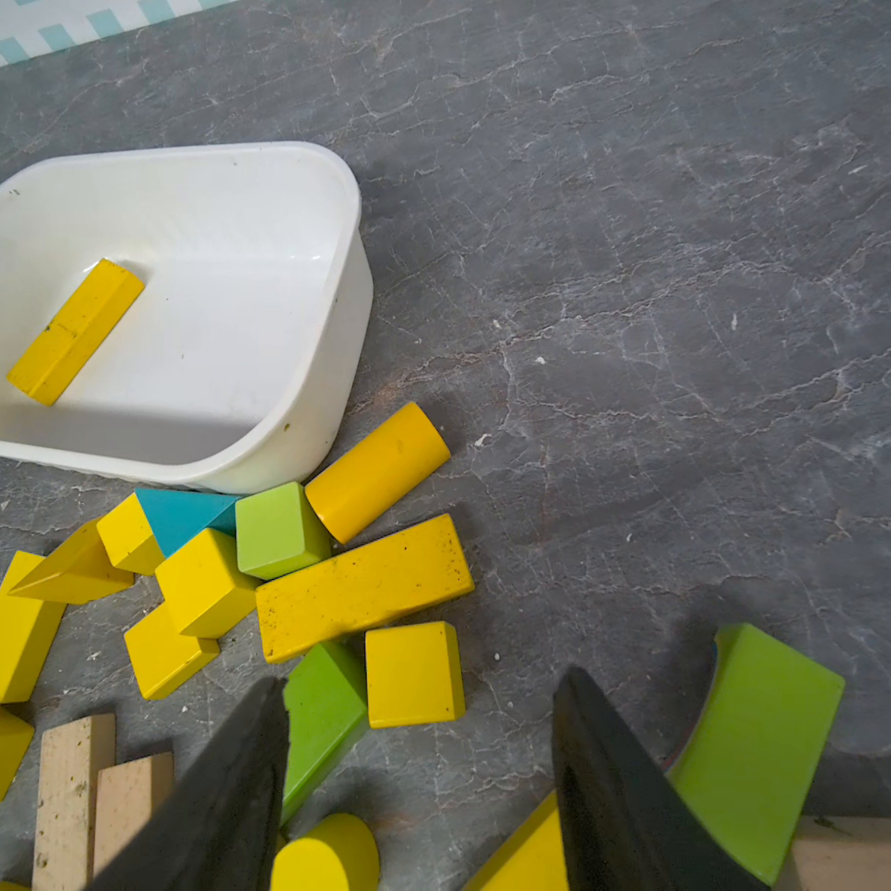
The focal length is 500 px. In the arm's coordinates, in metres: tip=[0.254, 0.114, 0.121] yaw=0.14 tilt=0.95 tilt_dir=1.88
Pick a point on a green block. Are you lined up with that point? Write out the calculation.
Green block: pixel (323, 710)
Spot straight below the gripper: (484, 708)
Offset right in the picture ~ -0.054 m
Offset up in the picture ~ -0.001 m
Picture right, in the arm's axes = (cos(yaw), sin(yaw)) = (cos(0.14), sin(0.14)) = (0.990, 0.140)
Picture up, in the arm's axes = (-sin(yaw), cos(yaw)) = (-0.140, 0.990)
Move = offset right * picture right + offset up * picture up = -0.054 * (0.990, 0.140) + (-0.001) * (-0.140, 0.990) = (-0.053, -0.009) m
Goal = tip + move = (0.254, 0.114) + (-0.053, -0.009) = (0.201, 0.105) m
Distance to move = sqrt((-0.053)**2 + (-0.009)**2) = 0.054 m
Lined up (within 0.02 m)? 0.054 >= 0.02, so no
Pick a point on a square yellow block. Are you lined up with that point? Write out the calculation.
Square yellow block: pixel (412, 673)
Spot straight below the gripper: (484, 708)
Offset right in the picture ~ -0.021 m
Offset up in the picture ~ 0.010 m
Picture right, in the arm's axes = (cos(yaw), sin(yaw)) = (cos(0.14), sin(0.14)) = (0.990, 0.140)
Picture up, in the arm's axes = (-sin(yaw), cos(yaw)) = (-0.140, 0.990)
Move = offset right * picture right + offset up * picture up = -0.021 * (0.990, 0.140) + 0.010 * (-0.140, 0.990) = (-0.022, 0.007) m
Goal = tip + move = (0.254, 0.114) + (-0.022, 0.007) = (0.232, 0.121) m
Distance to move = sqrt((-0.022)**2 + 0.007**2) = 0.023 m
Lined up (within 0.02 m)? 0.023 >= 0.02, so no
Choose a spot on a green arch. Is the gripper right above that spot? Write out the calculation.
Green arch: pixel (754, 740)
Spot straight below the gripper: (484, 708)
Offset right in the picture ~ 0.083 m
Offset up in the picture ~ -0.007 m
Picture right, in the arm's axes = (cos(yaw), sin(yaw)) = (cos(0.14), sin(0.14)) = (0.990, 0.140)
Picture up, in the arm's axes = (-sin(yaw), cos(yaw)) = (-0.140, 0.990)
Move = offset right * picture right + offset up * picture up = 0.083 * (0.990, 0.140) + (-0.007) * (-0.140, 0.990) = (0.083, 0.005) m
Goal = tip + move = (0.254, 0.114) + (0.083, 0.005) = (0.337, 0.119) m
Distance to move = sqrt(0.083**2 + 0.005**2) = 0.083 m
Lined up (within 0.02 m)? 0.083 >= 0.02, so no
